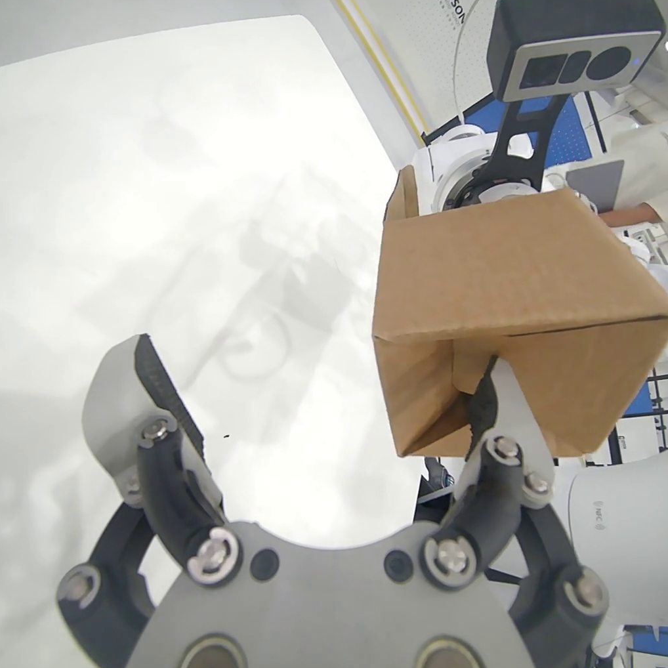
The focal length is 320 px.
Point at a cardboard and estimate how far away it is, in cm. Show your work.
Position in the image: (533, 281)
Opposite edges: (374, 307), (667, 343)
Size in pixels = √((667 − 374)² + (343 − 307)²) = 295 px
Real size ≈ 8.2 cm
Depth = focal length × real size / size in pixels = 320 × 8.2 / 295 = 8.9 cm
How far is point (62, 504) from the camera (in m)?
0.16
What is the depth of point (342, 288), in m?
0.41
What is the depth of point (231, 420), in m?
0.26
